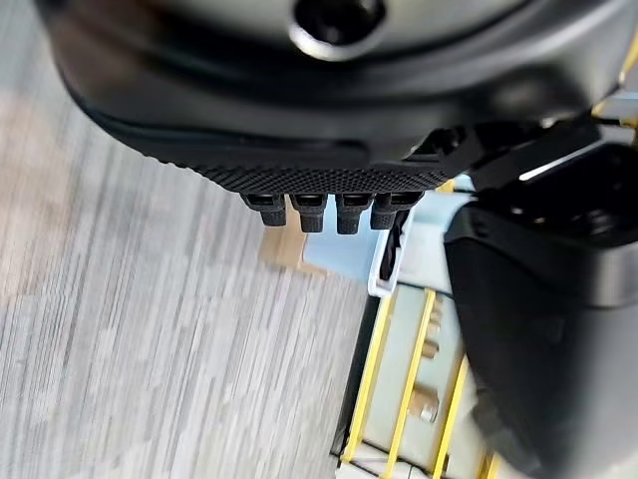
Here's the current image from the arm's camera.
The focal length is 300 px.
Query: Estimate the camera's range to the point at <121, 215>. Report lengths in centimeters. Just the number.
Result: 75.8
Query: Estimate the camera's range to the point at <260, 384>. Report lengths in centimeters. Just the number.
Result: 162.9
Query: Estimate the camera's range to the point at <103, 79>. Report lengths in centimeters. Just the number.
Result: 4.9
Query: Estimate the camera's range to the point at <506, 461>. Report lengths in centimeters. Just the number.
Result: 9.2
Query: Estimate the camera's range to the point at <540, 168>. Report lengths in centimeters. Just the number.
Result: 7.1
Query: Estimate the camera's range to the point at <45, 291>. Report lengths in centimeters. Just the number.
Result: 63.6
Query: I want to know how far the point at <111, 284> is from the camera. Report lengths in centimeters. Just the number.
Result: 76.9
